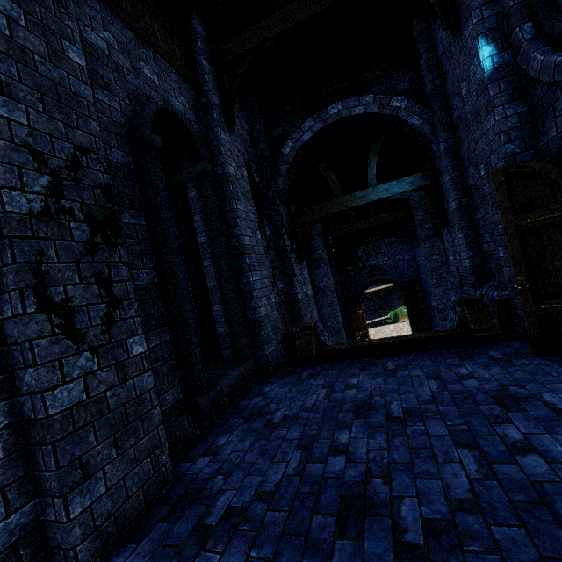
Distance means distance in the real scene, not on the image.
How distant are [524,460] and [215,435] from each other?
3158mm

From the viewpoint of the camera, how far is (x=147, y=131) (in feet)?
11.8

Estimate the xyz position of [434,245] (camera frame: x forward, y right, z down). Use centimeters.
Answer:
(1274, 695, -161)

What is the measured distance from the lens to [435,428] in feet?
9.10

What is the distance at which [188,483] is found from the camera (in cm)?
278

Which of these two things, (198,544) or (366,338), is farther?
(366,338)

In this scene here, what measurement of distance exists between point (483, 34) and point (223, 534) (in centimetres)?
681

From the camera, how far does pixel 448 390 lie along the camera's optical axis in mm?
3469

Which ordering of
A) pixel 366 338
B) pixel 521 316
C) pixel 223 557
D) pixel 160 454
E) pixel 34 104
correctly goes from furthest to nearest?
pixel 366 338 > pixel 521 316 > pixel 160 454 > pixel 34 104 > pixel 223 557

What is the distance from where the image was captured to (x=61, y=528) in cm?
198

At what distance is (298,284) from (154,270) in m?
5.44

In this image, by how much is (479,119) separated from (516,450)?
4.93 m

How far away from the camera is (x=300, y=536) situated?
193 cm

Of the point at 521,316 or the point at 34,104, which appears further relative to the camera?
the point at 521,316

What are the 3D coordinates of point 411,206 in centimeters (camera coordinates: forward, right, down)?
(1335, 620, -353)

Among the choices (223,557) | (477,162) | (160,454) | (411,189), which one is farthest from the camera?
(411,189)

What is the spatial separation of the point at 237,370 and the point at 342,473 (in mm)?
2324

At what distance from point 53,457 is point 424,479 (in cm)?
275

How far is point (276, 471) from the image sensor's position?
8.73 ft

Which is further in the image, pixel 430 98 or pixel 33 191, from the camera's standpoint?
pixel 430 98

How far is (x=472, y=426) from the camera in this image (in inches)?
106

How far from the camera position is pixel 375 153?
8.49 metres

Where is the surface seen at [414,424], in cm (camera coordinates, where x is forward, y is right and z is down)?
(292, 138, 149)
